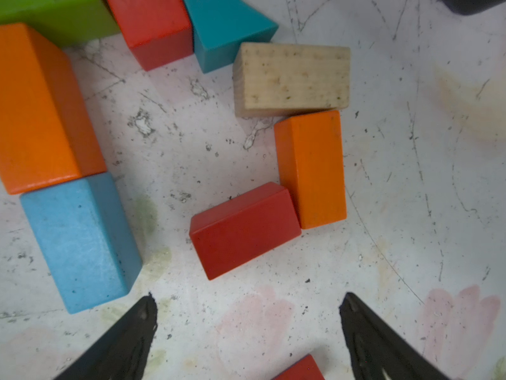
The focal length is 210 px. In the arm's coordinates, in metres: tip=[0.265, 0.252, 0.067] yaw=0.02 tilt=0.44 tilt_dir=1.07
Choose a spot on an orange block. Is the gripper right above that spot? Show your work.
Orange block: pixel (13, 73)
Spot straight below the gripper: (229, 259)
Offset right in the picture ≈ -0.092 m
Offset up in the picture ≈ 0.093 m
Picture right, in the arm's axes = (cos(yaw), sin(yaw)) = (cos(0.02), sin(0.02)) = (1.000, 0.020)
Picture up, in the arm's axes = (-sin(yaw), cos(yaw)) = (-0.020, 1.000)
Move = offset right · picture right + offset up · picture up = -0.092 · (1.000, 0.020) + 0.093 · (-0.020, 1.000) = (-0.094, 0.091) m
Goal = tip + move = (0.265, 0.252) + (-0.094, 0.091) = (0.171, 0.343) m
Length of the move = √((-0.094)² + 0.091²) = 0.131 m
Lined up (within 0.02 m)? 0.131 ≥ 0.02, so no
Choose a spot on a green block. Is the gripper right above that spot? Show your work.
Green block: pixel (70, 21)
Spot straight below the gripper: (229, 259)
Offset right in the picture ≈ -0.076 m
Offset up in the picture ≈ 0.119 m
Picture right, in the arm's axes = (cos(yaw), sin(yaw)) = (cos(0.02), sin(0.02)) = (1.000, 0.020)
Picture up, in the arm's axes = (-sin(yaw), cos(yaw)) = (-0.020, 1.000)
Move = offset right · picture right + offset up · picture up = -0.076 · (1.000, 0.020) + 0.119 · (-0.020, 1.000) = (-0.078, 0.117) m
Goal = tip + move = (0.265, 0.252) + (-0.078, 0.117) = (0.187, 0.369) m
Length of the move = √((-0.078)² + 0.117²) = 0.141 m
Lined up (within 0.02 m)? 0.141 ≥ 0.02, so no
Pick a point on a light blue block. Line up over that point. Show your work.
Light blue block: pixel (74, 212)
Spot straight below the gripper: (229, 259)
Offset right in the picture ≈ -0.075 m
Offset up in the picture ≈ 0.039 m
Picture right, in the arm's axes = (cos(yaw), sin(yaw)) = (cos(0.02), sin(0.02)) = (1.000, 0.020)
Picture up, in the arm's axes = (-sin(yaw), cos(yaw)) = (-0.020, 1.000)
Move = offset right · picture right + offset up · picture up = -0.075 · (1.000, 0.020) + 0.039 · (-0.020, 1.000) = (-0.076, 0.037) m
Goal = tip + move = (0.265, 0.252) + (-0.076, 0.037) = (0.189, 0.289) m
Length of the move = √((-0.076)² + 0.037²) = 0.085 m
Already lined up (within 0.02 m)? 0.085 ≥ 0.02, so no
